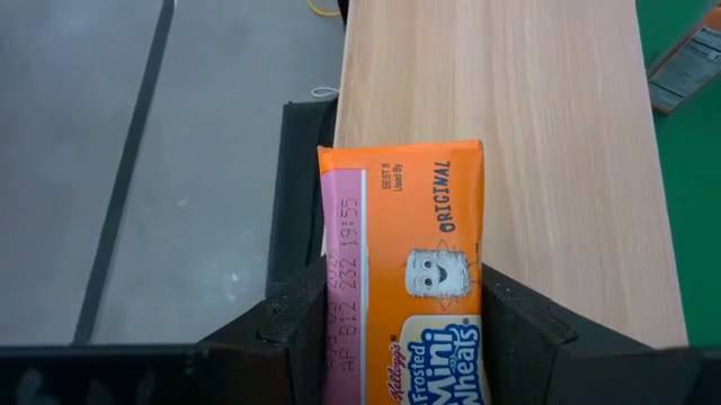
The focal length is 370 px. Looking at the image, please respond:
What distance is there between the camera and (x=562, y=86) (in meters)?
0.24

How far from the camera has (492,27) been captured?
0.26m

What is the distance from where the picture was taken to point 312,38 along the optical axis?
4.924 ft

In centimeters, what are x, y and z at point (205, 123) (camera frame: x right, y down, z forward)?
(-63.9, -33.5, 146.8)

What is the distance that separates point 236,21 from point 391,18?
5.196ft

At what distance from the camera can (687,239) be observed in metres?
0.34

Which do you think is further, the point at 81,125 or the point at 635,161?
the point at 81,125

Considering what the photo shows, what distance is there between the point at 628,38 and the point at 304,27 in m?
1.49

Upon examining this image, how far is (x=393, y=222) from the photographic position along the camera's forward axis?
81 millimetres

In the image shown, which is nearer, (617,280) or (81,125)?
(617,280)

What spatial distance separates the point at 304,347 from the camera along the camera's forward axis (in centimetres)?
6.6

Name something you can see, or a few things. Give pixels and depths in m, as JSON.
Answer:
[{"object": "board", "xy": [541, 169], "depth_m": 0.228}, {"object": "orange-pink cereal box", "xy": [407, 270], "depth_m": 0.078}]

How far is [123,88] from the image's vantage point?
1581 millimetres

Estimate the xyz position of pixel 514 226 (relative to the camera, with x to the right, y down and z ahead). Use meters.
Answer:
(0.091, 0.013, 0.221)

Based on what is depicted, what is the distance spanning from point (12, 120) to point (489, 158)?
218.5 cm

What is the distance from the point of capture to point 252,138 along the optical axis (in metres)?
1.41

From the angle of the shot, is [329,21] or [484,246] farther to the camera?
[329,21]

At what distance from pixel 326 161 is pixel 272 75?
153.1cm
